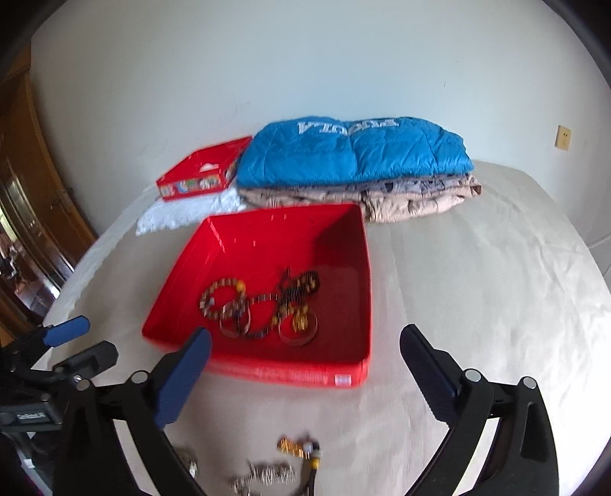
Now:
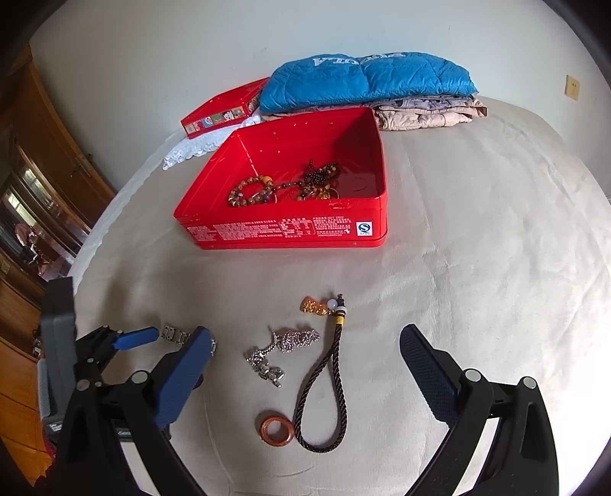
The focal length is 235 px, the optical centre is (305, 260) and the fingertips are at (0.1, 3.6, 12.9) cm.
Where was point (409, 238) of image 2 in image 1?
[391, 375]
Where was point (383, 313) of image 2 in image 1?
[357, 455]
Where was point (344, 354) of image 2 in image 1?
[319, 489]
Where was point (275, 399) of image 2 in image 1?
out of view
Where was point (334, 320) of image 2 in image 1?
[310, 464]
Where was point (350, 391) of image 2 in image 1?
out of view
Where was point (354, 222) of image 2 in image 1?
[332, 374]
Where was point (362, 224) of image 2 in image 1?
[342, 375]
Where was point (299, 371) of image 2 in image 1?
out of view
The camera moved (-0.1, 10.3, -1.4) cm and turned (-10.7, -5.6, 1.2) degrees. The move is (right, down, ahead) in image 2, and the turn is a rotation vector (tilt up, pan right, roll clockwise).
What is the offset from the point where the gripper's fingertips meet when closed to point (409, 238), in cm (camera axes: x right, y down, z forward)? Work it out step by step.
In image 1: (391, 375)
Lens distortion: too large to triangulate
Estimated depth ≈ 23.5 cm
Right of the camera ≈ 11.3 cm
Down from the camera ≈ -2.4 cm
Offset = (right, down, depth) - fingertips = (11.3, -2.4, 23.5) - (0.1, 3.6, 12.9) = (11.2, -6.0, 10.6) cm
Would closing now pinch that exact spot? no
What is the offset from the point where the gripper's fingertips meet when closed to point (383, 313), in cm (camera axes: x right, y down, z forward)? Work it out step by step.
In image 1: (357, 455)
Lens distortion: too large to triangulate
Estimated depth ≈ 19.9 cm
Right of the camera ≈ 7.0 cm
Down from the camera ≈ 4.8 cm
Offset = (right, down, depth) - fingertips = (7.0, 4.8, 19.9) - (0.1, 3.6, 12.9) = (6.9, 1.2, 7.0) cm
Would closing now pinch that exact spot? no
